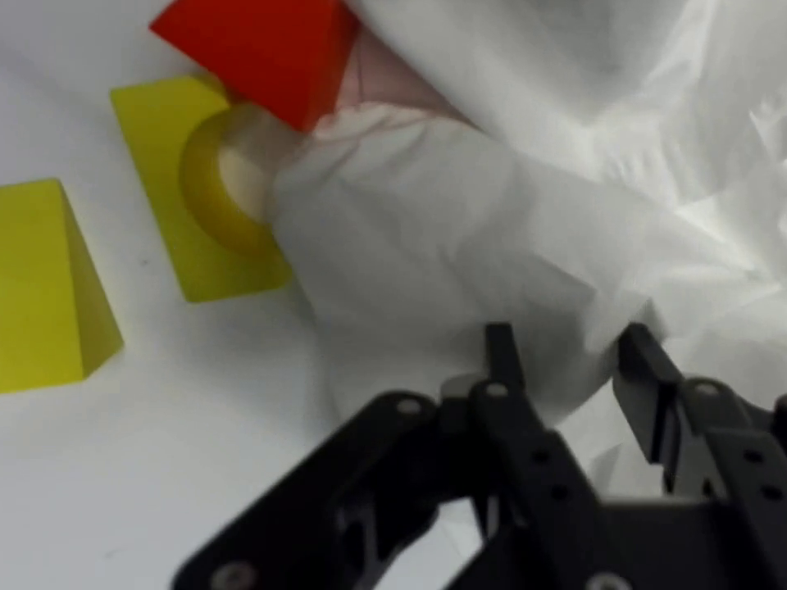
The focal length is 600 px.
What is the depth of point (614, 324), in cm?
14.9
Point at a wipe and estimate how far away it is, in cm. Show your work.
Location: (443, 236)
Opposite edges: (287, 257), (764, 276)
Size in pixels = sqrt((764 - 287)^2 + (276 - 257)^2) = 477 px
Physical size ≈ 12.5 cm
Depth = focal length * physical size / size in pixels = 600 * 12.5 / 477 = 15.7 cm
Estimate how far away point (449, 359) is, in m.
0.161
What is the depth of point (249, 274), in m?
0.167
